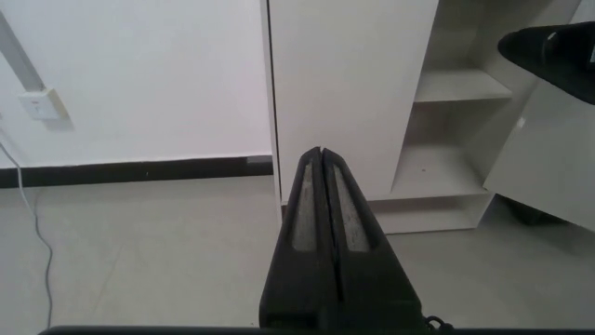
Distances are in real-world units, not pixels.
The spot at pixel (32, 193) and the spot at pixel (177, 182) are three hundred eighty-seven millimetres apart.
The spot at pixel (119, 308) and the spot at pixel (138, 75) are four hundred ninety-three millimetres apart.
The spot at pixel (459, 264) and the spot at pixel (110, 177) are nine hundred two millimetres apart.
